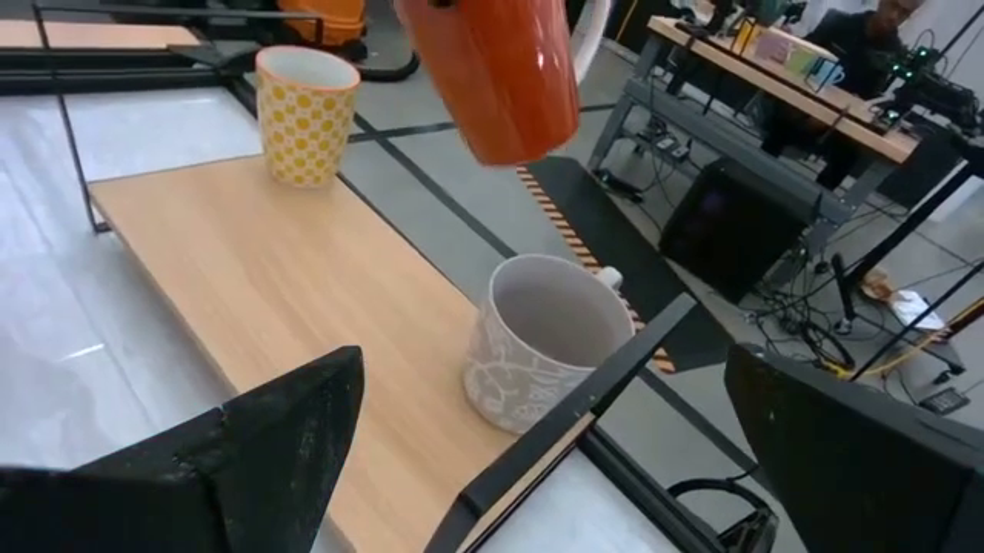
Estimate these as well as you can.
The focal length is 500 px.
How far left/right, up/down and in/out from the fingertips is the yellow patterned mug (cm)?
16.4 cm to the left, then 5.6 cm up, then 32.9 cm forward
